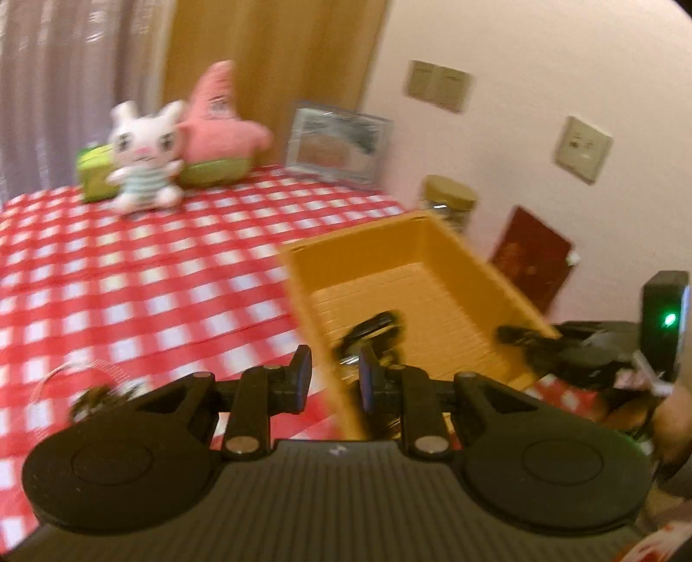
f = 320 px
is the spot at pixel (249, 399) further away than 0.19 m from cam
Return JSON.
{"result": false}

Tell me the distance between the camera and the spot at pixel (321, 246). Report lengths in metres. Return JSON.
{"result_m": 0.39}

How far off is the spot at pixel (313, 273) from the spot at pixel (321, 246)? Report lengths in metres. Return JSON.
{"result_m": 0.03}

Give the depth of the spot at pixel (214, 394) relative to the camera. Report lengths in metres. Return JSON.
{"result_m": 0.09}

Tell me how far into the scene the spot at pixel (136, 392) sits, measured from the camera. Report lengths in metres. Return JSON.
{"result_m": 0.23}

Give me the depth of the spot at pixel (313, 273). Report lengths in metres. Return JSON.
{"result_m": 0.40}

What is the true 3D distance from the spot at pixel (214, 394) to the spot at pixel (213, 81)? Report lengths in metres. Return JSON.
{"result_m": 0.59}

